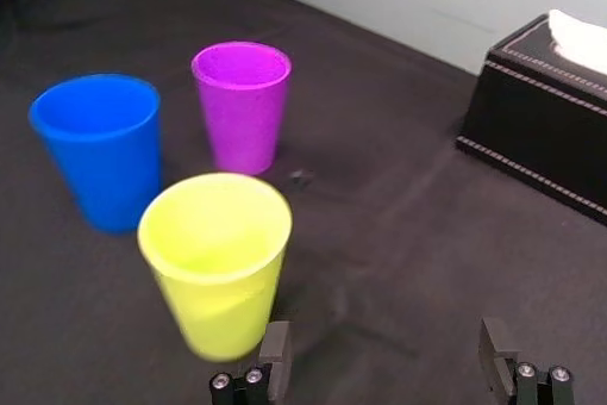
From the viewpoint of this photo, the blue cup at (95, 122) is 29.0 cm away.
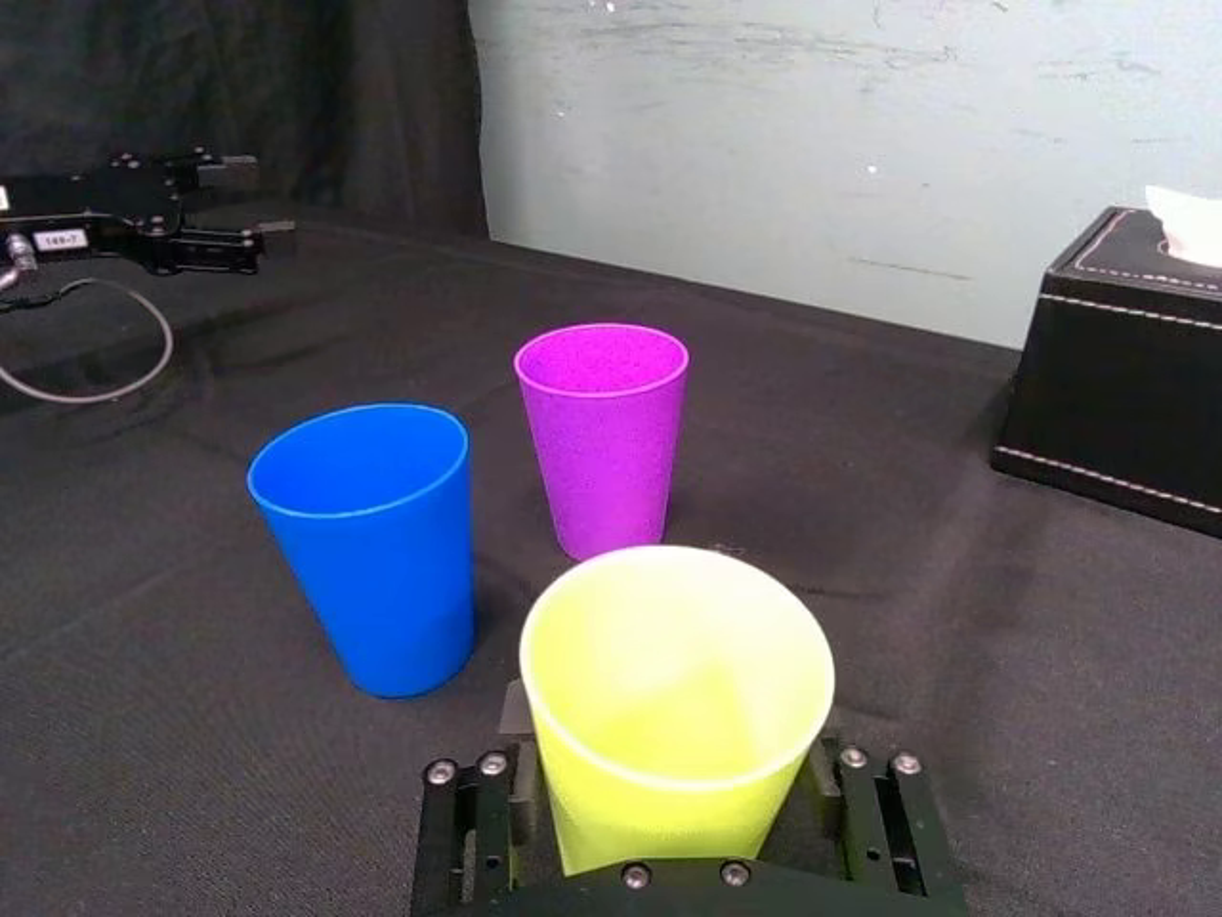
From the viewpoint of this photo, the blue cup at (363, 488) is 25.6 cm away.
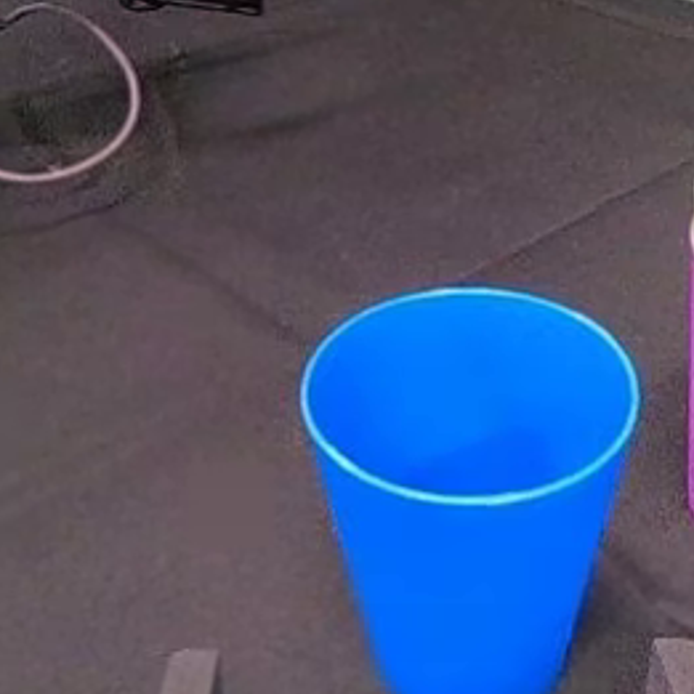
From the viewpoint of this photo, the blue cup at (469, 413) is 23.8 cm away.
